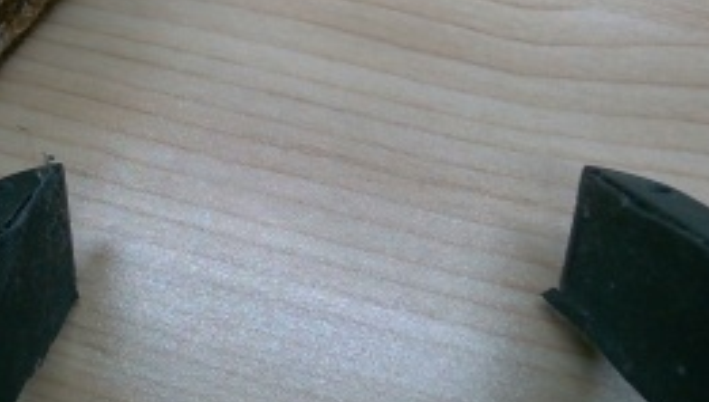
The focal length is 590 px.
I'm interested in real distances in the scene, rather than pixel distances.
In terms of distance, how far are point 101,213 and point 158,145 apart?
1.7cm

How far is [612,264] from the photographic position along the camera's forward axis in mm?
83

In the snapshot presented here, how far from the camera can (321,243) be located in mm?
105

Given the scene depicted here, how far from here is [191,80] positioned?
11.6 cm

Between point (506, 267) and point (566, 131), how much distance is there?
0.107 ft

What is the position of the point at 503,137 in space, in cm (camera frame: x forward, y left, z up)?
(12.0, -2.8, 1.3)

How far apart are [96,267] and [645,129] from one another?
0.108 m

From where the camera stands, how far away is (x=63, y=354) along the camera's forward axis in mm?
91

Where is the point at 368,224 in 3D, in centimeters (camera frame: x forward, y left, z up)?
(10.8, -0.2, -0.4)

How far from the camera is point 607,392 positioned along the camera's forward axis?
0.334ft

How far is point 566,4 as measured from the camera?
0.137m

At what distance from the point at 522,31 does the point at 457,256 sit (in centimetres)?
5.5

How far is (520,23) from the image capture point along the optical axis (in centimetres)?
13.3

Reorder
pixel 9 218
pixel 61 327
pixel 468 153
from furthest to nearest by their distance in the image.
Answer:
pixel 468 153, pixel 61 327, pixel 9 218

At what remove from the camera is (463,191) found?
0.114 metres

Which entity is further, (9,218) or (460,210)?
(460,210)

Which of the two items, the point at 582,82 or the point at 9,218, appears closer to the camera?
the point at 9,218

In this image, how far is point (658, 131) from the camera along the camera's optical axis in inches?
4.93

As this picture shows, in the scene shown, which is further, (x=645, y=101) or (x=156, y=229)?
(x=645, y=101)

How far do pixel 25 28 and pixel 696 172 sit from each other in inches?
5.34

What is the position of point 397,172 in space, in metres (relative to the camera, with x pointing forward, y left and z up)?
(0.113, -0.008, 0.005)

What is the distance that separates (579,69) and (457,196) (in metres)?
0.042

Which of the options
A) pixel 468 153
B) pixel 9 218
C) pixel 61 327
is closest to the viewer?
pixel 9 218
